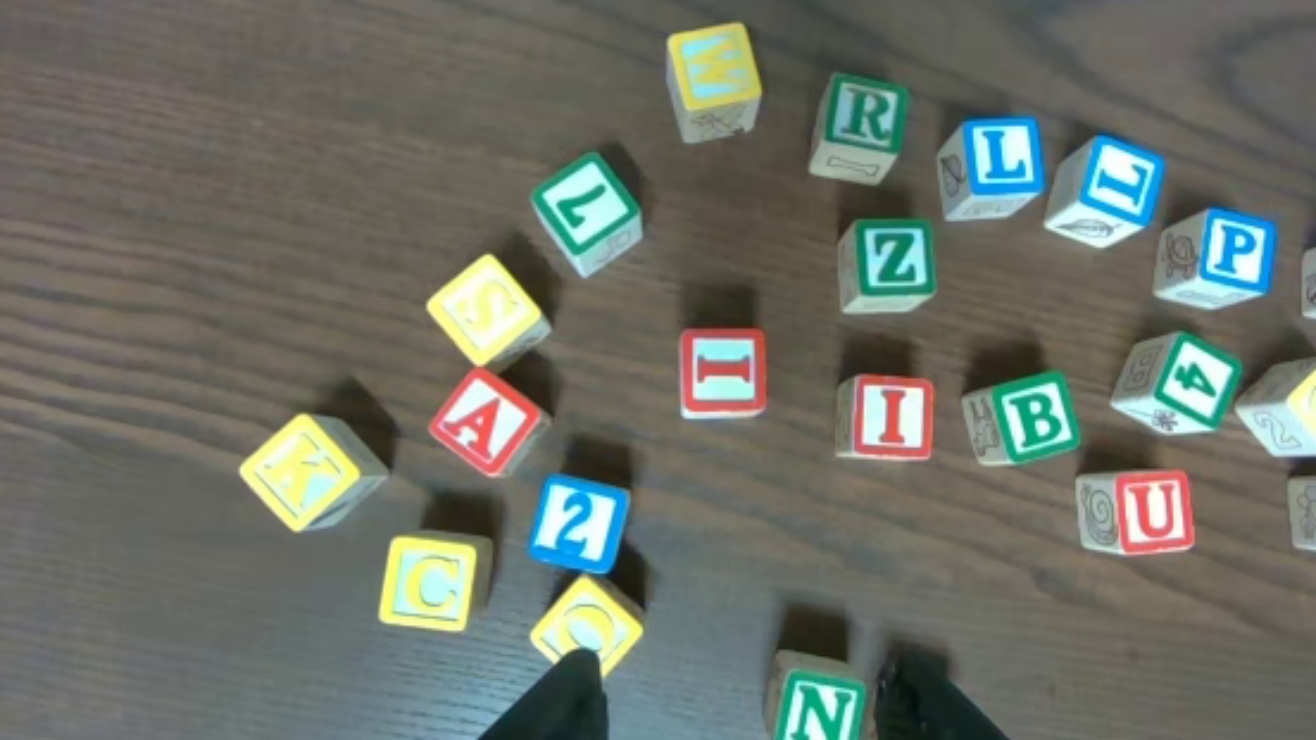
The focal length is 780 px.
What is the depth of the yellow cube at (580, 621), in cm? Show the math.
Real span ≈ 3.0 cm
Endpoints: (556, 601), (621, 657)
Span in the image = √((621 − 556)² + (657 − 601)²) = 86 px
Distance = focal length × real span ÷ span in the image = 780 × 3.0 ÷ 86 = 27.2 cm
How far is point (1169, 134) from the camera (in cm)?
33.7
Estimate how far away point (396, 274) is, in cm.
30.0
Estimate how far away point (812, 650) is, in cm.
30.7
